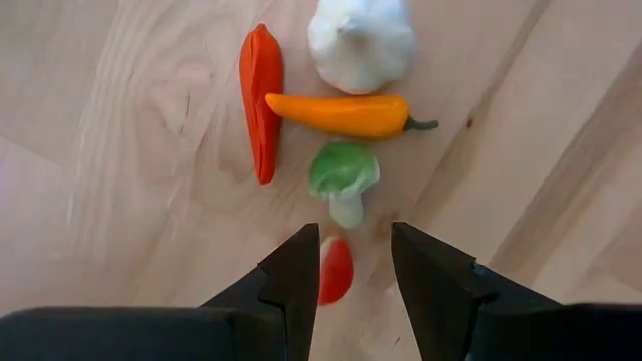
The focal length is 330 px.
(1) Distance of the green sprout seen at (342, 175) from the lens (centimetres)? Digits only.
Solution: 11.5
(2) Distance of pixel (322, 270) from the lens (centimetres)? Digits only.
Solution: 12.9
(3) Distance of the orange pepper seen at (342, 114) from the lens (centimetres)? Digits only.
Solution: 11.8
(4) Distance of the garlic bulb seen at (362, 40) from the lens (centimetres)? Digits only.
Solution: 9.8
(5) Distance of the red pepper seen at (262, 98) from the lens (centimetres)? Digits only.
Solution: 11.7
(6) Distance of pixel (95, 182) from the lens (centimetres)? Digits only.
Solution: 13.3
